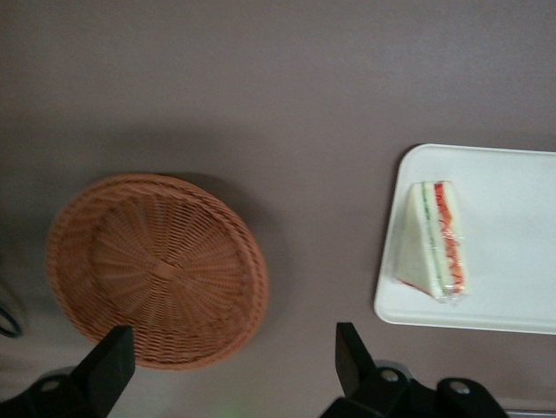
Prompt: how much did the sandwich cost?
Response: i can't tell the sandwich's price from this photo.

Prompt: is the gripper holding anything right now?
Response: no, its black fingers are open and not holding anything.

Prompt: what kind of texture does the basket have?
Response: a woven wicker texture

Prompt: Now determine: the cream tray at (518, 246) or the sandwich at (433, 238), which is farther from the camera? Answer in JSON.
Response: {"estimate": "cream tray"}

